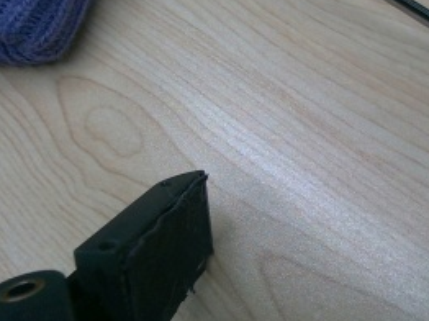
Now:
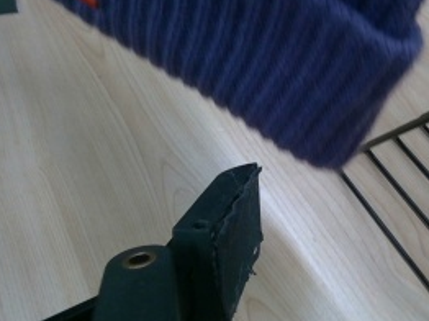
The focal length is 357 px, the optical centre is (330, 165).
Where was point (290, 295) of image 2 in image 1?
[139, 58]
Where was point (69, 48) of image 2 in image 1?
out of view
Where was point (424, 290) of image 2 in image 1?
[379, 1]
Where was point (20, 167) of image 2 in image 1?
out of view
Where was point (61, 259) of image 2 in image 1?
out of view
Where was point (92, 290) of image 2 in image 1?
out of view
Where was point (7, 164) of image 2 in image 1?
out of view
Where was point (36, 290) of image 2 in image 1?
out of view
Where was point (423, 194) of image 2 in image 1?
out of view
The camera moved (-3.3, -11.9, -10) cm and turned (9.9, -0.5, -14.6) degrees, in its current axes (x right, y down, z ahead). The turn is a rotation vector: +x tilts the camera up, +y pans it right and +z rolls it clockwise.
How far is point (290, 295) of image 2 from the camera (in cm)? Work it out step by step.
Match in image 1: (139, 58)
Lens distortion: small
Corrected for the turn = (139, 58) rotated by (-9.9, 0.5, 14.6) degrees = (175, 81)
Parallax in y = 81 - 295 = -214 px
Pixels from centre = 81 - 165 = -84 px
Depth = (focal length · move down - pixels from centre · move ahead) / parallax = (357 · (-11.9) - (-84) · (-10)) / (-214) = (-4248.3 - 840) / (-214) = -5088.3 / (-214) = 23.8 cm
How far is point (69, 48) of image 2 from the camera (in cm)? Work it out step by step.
Match in image 1: out of view, so can't triangulate
Estimated depth ≈ 34.1 cm
